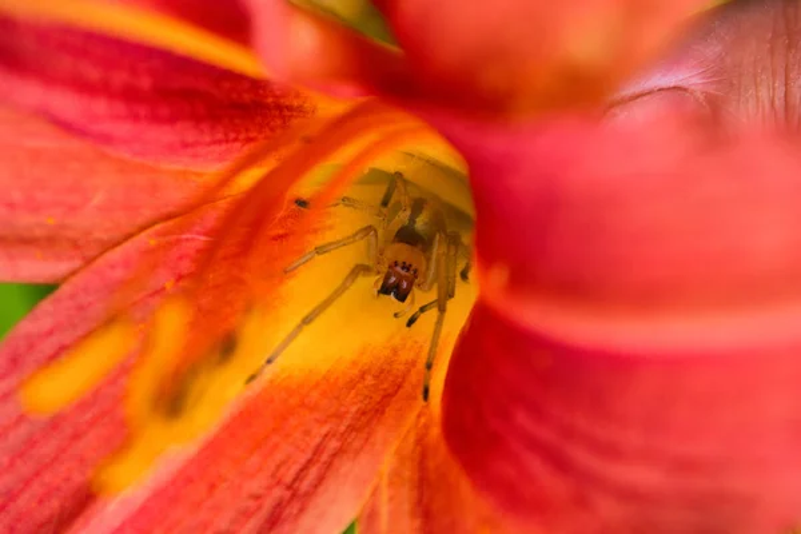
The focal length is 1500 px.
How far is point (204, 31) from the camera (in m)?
0.086
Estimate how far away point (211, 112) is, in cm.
9.5
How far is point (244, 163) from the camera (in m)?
0.094
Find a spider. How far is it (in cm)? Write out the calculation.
Location: (394, 260)
Edge pixels: (247, 381), (445, 220)
Size in the image = √((445 − 247)² + (381 − 220)²) = 255 px
Actual size ≈ 1.8 cm
Depth = focal length × actual size ÷ size in the image = 1500 × 1.8 ÷ 255 = 10.6 cm
